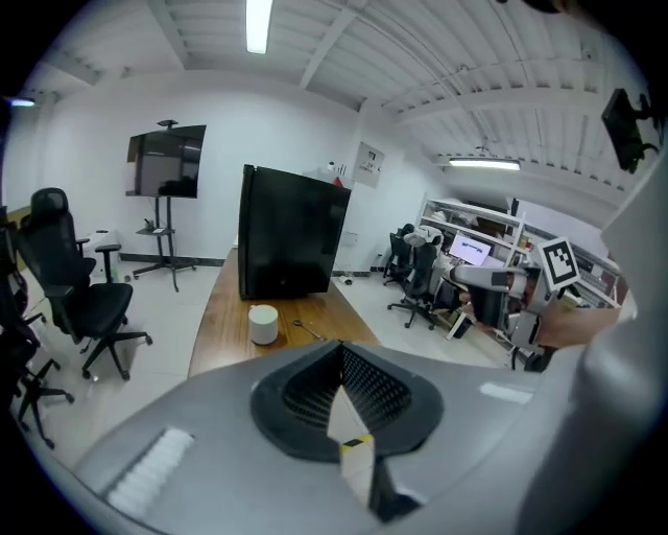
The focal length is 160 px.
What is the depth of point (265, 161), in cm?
166.2
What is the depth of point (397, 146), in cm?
218.1
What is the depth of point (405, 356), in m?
0.080
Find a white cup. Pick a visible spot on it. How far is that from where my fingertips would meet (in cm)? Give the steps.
Where the fingertips would meet: pixel (346, 337), depth ≈ 11.0 cm
White cup: pixel (263, 317), depth ≈ 40.1 cm
Forward = object depth - fingertip depth = 40.1 - 11.0 = 29.1 cm
Right of the fingertips ≈ -20.7 cm
Down from the fingertips ≈ 8.9 cm
Straight-line distance = √(forward² + right² + down²) = √(29.1² + (-20.7)² + 8.9²) = 36.8 cm
